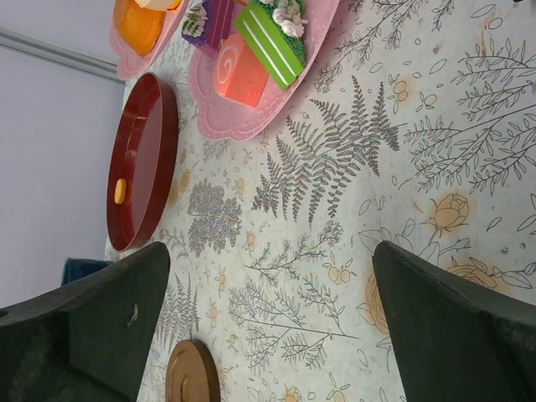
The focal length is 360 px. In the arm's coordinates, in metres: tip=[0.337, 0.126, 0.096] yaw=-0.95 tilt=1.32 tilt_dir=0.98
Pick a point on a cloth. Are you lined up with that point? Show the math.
Cloth: pixel (265, 285)
Spot straight below the gripper: (404, 262)
Offset right in the image ≈ -0.132 m
Offset up in the image ≈ -0.008 m
Image right, in the arm's axes = (cos(yaw), sin(yaw)) = (cos(-0.95), sin(-0.95)) = (0.582, -0.813)
Image up, in the arm's axes = (-sin(yaw), cos(yaw)) = (0.813, 0.582)
Move = offset right * image right + offset up * image up = -0.132 * (0.582, -0.813) + (-0.008) * (0.813, 0.582) = (-0.083, 0.103) m
Target = tip + move = (0.337, 0.126) + (-0.083, 0.103) = (0.254, 0.229) m
Distance to move = sqrt((-0.083)^2 + 0.103^2) = 0.132 m
Lined up (within 0.02 m)? 0.132 >= 0.02, so no
